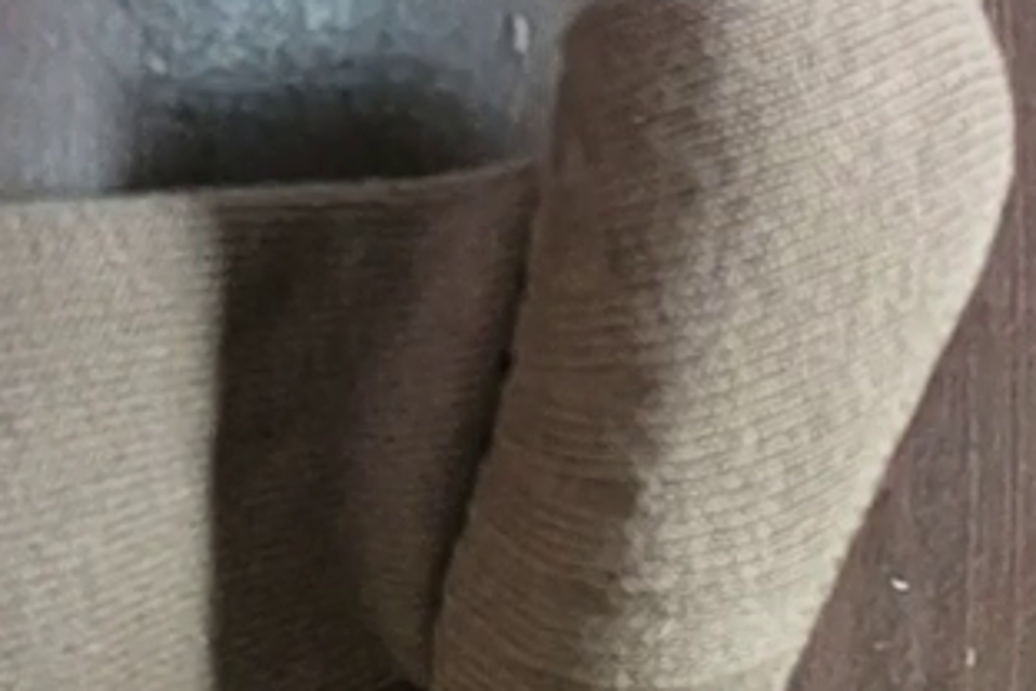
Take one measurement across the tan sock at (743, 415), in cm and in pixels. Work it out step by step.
Actual size ≈ 2.7 cm
Endpoints: (512, 362), (894, 450)
Size in the image = √((894 − 512)² + (450 − 362)²) = 392 px
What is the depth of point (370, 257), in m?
0.09
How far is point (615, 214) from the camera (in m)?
0.07
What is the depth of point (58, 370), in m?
0.07
